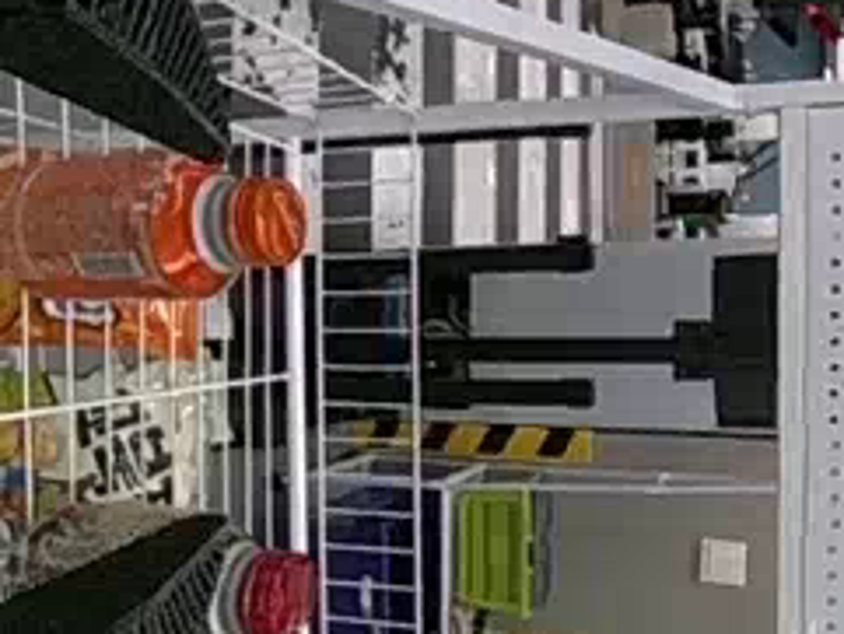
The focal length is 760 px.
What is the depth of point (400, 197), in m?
2.367
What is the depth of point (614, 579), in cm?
217.9
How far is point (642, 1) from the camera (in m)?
6.412
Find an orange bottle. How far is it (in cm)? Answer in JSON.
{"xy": [131, 225], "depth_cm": 30.9}
